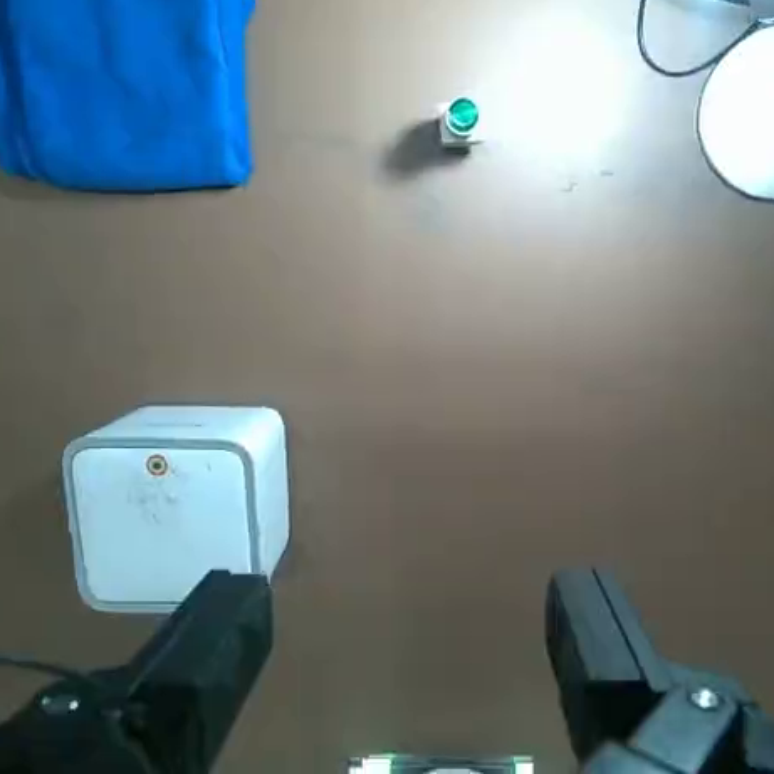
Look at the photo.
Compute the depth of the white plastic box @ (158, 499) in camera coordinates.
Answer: 49.7 cm
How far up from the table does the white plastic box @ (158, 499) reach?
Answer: 12.2 cm
